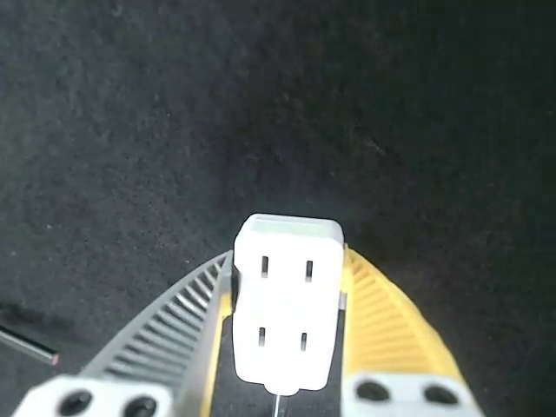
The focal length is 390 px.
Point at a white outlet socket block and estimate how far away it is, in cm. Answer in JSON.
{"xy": [288, 258], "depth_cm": 10.7}
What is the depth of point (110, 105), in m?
0.121
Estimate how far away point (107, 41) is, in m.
0.115
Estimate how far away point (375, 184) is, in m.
0.118
